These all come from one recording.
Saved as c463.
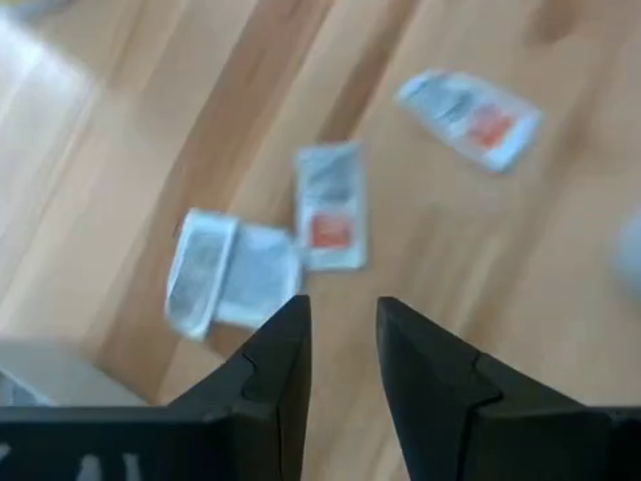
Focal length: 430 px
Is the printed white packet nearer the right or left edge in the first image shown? left
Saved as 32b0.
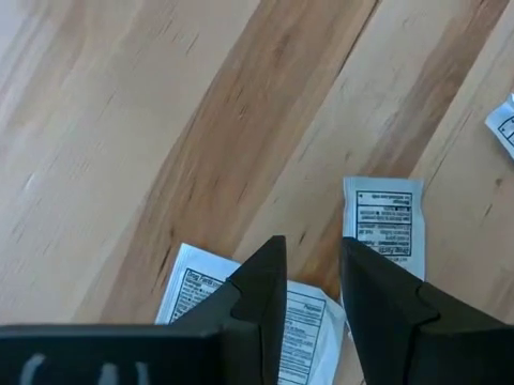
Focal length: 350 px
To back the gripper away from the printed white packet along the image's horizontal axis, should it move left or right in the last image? left
